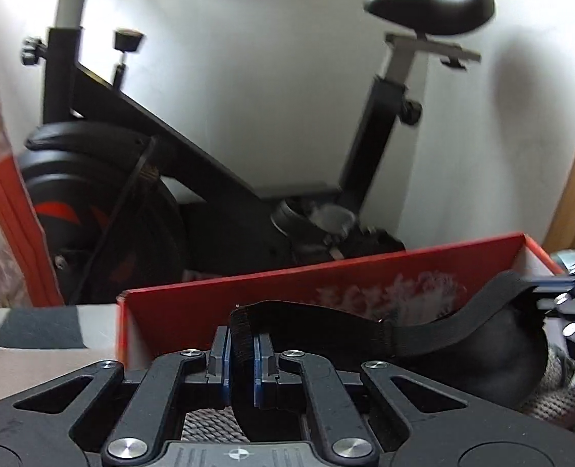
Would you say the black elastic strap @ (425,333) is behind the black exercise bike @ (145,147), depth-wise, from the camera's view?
No.

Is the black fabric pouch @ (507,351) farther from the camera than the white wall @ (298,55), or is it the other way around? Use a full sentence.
Comparing how far the black fabric pouch @ (507,351) and the white wall @ (298,55) are from the camera, the farther is the white wall.

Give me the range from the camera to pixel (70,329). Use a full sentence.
Pixel (70,329) lies at roughly 31.5 cm from the camera.

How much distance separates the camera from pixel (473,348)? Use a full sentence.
The camera is separated from pixel (473,348) by 16.5 cm.

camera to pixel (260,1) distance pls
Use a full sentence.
The distance between the lens and pixel (260,1) is 75.3 cm.

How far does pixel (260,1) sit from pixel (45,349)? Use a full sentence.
As the crow flies, pixel (45,349) to pixel (260,1) is 80.9 cm.

